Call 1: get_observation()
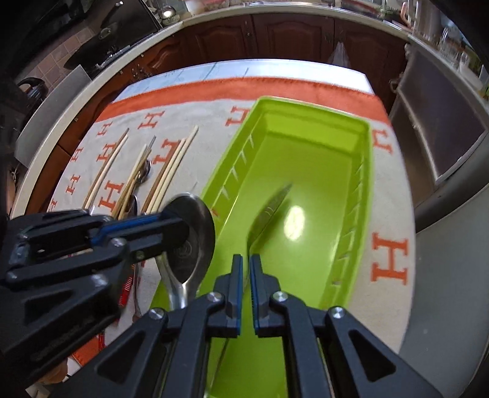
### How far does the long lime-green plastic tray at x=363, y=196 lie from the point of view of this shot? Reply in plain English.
In camera coordinates, the long lime-green plastic tray at x=363, y=196 has a depth of 12.4 cm.

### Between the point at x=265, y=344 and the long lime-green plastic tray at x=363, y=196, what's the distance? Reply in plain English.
A straight line from the point at x=265, y=344 to the long lime-green plastic tray at x=363, y=196 would be 14.2 cm long.

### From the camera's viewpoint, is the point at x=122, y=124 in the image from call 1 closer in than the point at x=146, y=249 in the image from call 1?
No.

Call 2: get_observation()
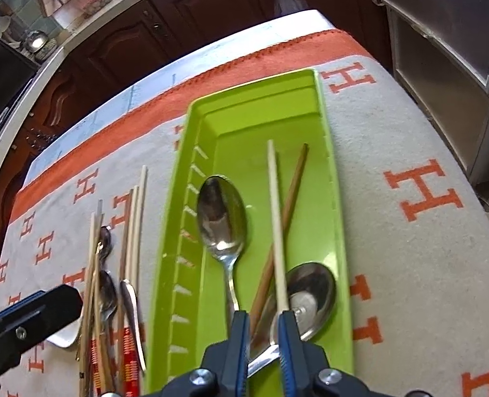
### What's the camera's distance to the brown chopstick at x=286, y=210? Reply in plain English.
The brown chopstick at x=286, y=210 has a depth from the camera of 21.4 cm.

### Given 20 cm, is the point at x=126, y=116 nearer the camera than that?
No.

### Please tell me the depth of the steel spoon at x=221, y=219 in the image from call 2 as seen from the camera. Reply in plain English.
Along the camera's viewing axis, the steel spoon at x=221, y=219 in the image from call 2 is 21.1 cm out.

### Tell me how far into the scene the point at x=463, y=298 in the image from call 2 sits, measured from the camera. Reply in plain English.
The point at x=463, y=298 in the image from call 2 appears at a camera distance of 13.5 cm.

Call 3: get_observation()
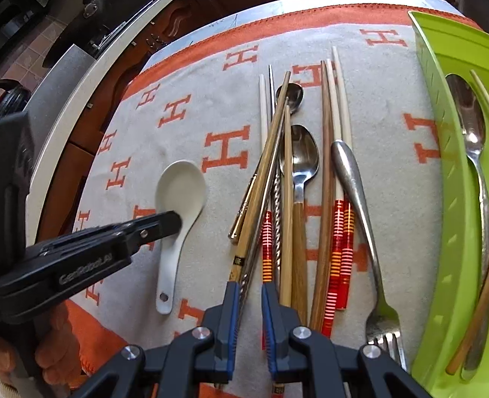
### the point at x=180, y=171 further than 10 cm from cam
Yes.

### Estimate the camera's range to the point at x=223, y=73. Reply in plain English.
The z-distance from the camera to the point at x=223, y=73 is 25.3 cm.

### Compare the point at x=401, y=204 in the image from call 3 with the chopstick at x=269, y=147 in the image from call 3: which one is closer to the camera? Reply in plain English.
For the point at x=401, y=204 in the image from call 3 versus the chopstick at x=269, y=147 in the image from call 3, closer to the camera is the point at x=401, y=204 in the image from call 3.

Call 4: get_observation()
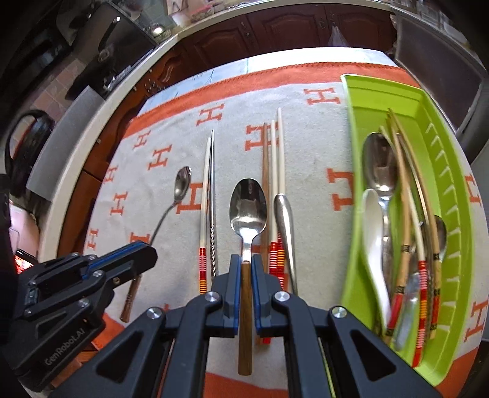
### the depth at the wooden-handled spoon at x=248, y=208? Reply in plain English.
Relative to the camera, the wooden-handled spoon at x=248, y=208 sits at a depth of 13.6 cm.

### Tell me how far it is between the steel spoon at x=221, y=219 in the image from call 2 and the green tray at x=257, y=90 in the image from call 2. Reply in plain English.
The steel spoon at x=221, y=219 in the image from call 2 and the green tray at x=257, y=90 in the image from call 2 are 12.1 cm apart.

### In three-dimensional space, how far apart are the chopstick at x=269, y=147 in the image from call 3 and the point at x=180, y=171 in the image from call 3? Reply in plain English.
From the chopstick at x=269, y=147 in the image from call 3 to the point at x=180, y=171 in the image from call 3 it is 7.2 cm.

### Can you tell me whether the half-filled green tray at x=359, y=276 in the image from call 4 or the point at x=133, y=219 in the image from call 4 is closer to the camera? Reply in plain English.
In the depth comparison of the half-filled green tray at x=359, y=276 in the image from call 4 and the point at x=133, y=219 in the image from call 4, the closer one is the half-filled green tray at x=359, y=276 in the image from call 4.

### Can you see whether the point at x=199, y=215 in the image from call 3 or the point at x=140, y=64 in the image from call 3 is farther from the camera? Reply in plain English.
Checking the point at x=199, y=215 in the image from call 3 against the point at x=140, y=64 in the image from call 3, the farther from the camera turns out to be the point at x=140, y=64 in the image from call 3.

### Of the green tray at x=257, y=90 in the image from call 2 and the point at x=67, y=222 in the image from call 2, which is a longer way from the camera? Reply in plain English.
Out of the green tray at x=257, y=90 in the image from call 2 and the point at x=67, y=222 in the image from call 2, the one further from the camera is the point at x=67, y=222 in the image from call 2.

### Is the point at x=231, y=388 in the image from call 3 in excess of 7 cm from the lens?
Yes.

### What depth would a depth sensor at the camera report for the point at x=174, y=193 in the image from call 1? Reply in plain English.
Measured from the camera, the point at x=174, y=193 in the image from call 1 is 19.6 cm away.

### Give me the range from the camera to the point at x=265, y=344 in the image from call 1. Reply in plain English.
The point at x=265, y=344 in the image from call 1 is at a depth of 12.4 cm.

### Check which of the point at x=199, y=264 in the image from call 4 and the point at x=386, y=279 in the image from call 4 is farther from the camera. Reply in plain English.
Between the point at x=386, y=279 in the image from call 4 and the point at x=199, y=264 in the image from call 4, the one that lies farther from the camera is the point at x=199, y=264 in the image from call 4.

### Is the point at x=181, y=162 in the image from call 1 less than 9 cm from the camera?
No.

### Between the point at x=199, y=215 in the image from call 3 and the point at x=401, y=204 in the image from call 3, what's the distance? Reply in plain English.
In the real scene, the point at x=199, y=215 in the image from call 3 and the point at x=401, y=204 in the image from call 3 are separated by 14.9 cm, point to point.

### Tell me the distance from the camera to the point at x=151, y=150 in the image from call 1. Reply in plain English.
Seen from the camera, the point at x=151, y=150 in the image from call 1 lies at a depth of 23.5 cm.

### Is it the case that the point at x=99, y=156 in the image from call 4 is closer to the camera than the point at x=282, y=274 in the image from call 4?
No.

